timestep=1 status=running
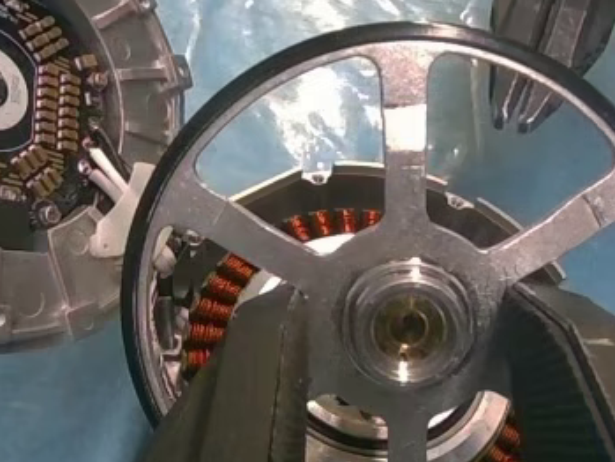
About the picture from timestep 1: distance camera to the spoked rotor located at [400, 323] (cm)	9
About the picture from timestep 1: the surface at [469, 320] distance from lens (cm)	9
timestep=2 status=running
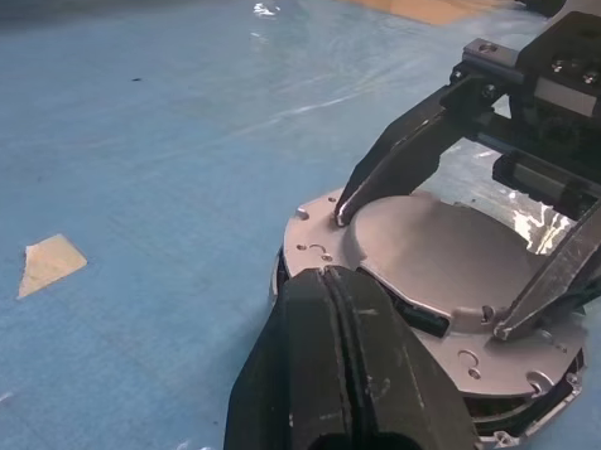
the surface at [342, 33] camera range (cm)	52
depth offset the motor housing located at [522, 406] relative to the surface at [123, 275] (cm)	-6
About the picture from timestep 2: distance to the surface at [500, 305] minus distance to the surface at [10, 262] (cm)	-5
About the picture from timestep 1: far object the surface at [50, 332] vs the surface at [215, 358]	surface at [50, 332]
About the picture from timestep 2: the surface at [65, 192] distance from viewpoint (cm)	23
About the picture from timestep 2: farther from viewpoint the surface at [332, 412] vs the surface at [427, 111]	surface at [427, 111]
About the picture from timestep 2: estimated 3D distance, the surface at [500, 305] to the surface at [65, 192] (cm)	19
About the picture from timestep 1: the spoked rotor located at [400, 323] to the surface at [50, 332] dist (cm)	6
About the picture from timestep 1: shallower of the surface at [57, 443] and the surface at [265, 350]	surface at [265, 350]
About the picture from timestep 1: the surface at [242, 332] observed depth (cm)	8
